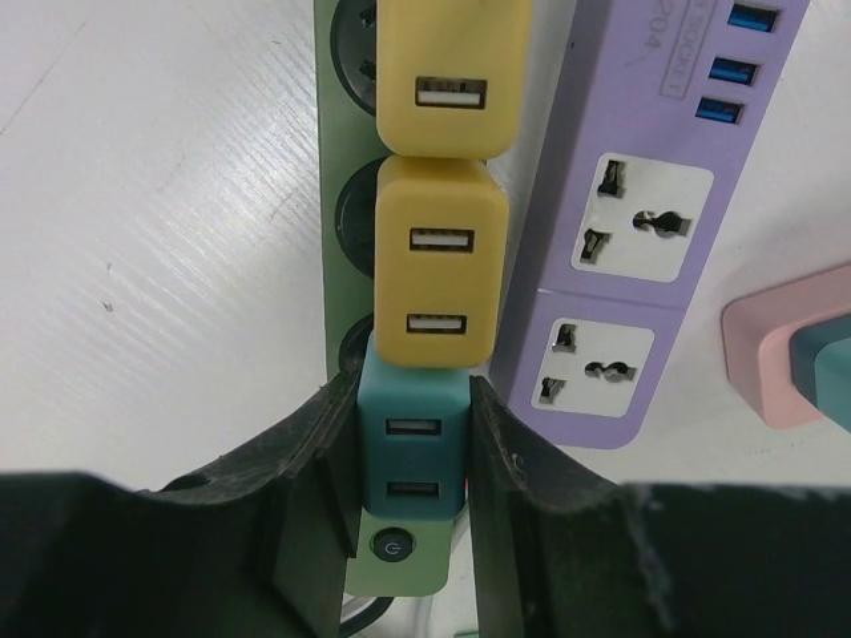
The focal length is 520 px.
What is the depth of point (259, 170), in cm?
16.3
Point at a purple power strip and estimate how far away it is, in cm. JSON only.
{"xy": [633, 83], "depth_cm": 12.9}
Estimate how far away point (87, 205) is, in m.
0.165
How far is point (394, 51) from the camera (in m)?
0.082
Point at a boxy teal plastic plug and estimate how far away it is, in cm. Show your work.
Location: (412, 408)
Opposite edges: (360, 426), (469, 433)
Size in pixels = √((469 - 360)² + (433 - 426)²) = 109 px
Actual size ≈ 2.1 cm
Depth = focal length · actual size / size in pixels = 520 · 2.1 / 109 = 10.0 cm
